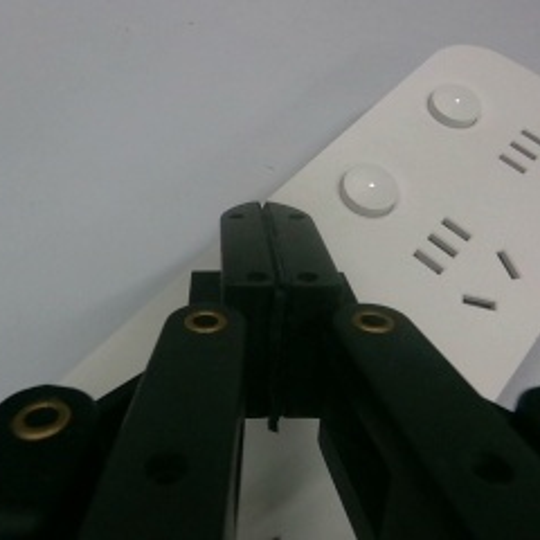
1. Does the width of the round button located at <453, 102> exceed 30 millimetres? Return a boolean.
False
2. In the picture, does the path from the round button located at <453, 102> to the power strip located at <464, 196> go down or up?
Down
